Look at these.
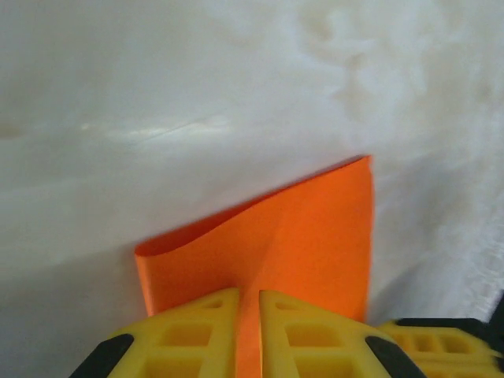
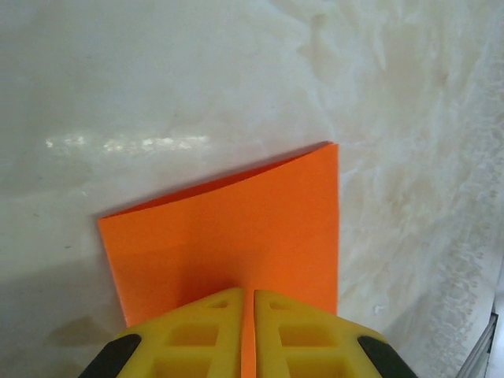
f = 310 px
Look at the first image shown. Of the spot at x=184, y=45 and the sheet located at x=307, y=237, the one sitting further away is the sheet located at x=307, y=237.
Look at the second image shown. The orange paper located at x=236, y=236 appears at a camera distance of 10.0cm.
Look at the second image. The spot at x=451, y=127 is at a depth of 22.4cm.
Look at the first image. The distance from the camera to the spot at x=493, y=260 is 28.7cm.
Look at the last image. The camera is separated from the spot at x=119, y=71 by 7.0cm.
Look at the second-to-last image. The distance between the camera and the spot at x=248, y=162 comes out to 8.8cm.
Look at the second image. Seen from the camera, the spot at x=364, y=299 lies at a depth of 17.8cm.
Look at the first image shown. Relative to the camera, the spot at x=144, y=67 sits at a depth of 6.6cm.
